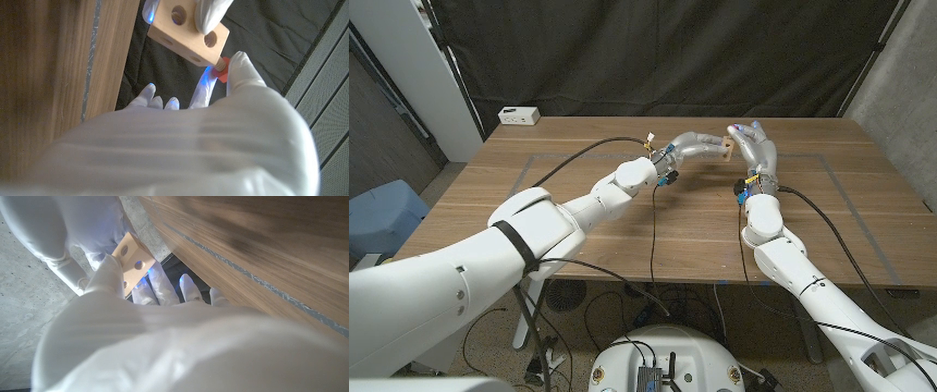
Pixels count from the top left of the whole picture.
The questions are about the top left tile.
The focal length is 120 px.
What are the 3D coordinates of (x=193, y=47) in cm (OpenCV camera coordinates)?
(1.3, -3.7, 8.8)

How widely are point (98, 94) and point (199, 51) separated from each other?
1.150 feet

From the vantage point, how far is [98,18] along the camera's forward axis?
24.3cm

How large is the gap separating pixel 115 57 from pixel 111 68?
0.034 meters

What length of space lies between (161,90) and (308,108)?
1.417 metres

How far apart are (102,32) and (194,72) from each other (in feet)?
1.249

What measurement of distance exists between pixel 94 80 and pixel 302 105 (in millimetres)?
1649

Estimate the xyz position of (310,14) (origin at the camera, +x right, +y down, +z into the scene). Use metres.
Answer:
(0.604, -0.365, 0.547)

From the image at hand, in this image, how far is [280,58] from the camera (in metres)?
0.593

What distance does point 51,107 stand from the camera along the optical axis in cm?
19.3

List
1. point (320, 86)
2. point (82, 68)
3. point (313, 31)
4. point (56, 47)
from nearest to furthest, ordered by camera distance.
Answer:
point (56, 47) < point (82, 68) < point (313, 31) < point (320, 86)

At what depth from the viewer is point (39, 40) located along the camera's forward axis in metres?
0.145

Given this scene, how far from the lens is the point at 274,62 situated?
0.596 metres

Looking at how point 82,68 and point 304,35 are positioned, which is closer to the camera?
point 82,68

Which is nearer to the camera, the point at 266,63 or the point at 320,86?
the point at 266,63

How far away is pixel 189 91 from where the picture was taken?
0.578 meters

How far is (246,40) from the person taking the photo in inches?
21.55

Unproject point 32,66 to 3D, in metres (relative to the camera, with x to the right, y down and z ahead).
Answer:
(-0.175, -0.040, 0.147)

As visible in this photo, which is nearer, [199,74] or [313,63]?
[199,74]

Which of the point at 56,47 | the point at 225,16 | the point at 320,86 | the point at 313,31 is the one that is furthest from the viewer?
the point at 320,86

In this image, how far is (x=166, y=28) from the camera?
0.080 metres

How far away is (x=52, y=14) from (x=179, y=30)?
180mm

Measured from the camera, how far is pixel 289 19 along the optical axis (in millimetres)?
543
